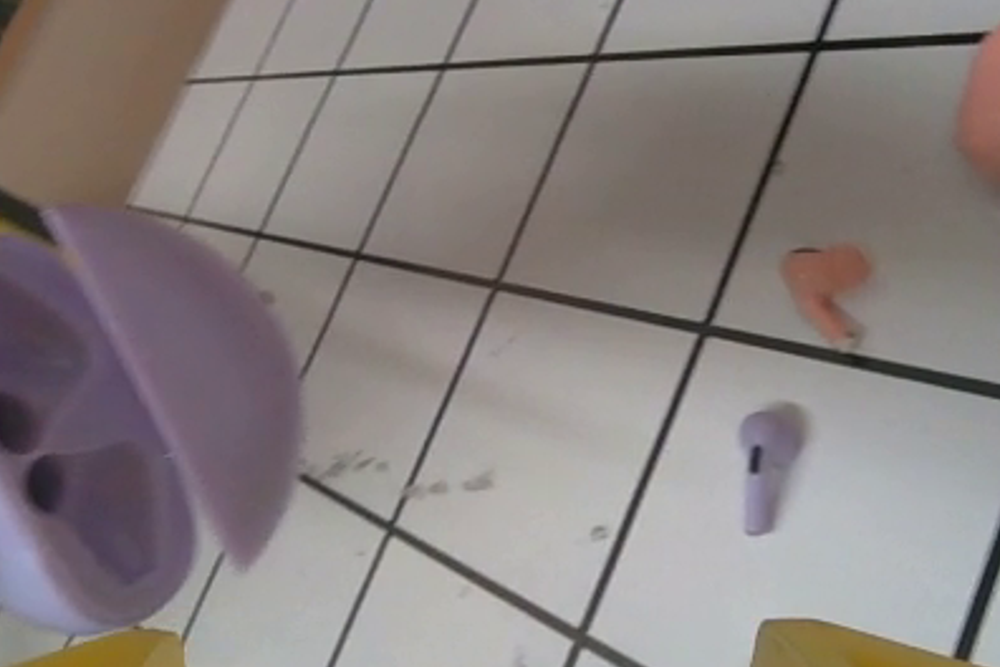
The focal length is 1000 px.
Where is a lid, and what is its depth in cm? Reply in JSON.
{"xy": [203, 349], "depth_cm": 11.1}
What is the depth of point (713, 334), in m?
0.30
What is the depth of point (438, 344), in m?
0.40
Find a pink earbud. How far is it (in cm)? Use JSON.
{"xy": [819, 274], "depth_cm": 27.4}
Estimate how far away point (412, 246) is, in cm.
43.6
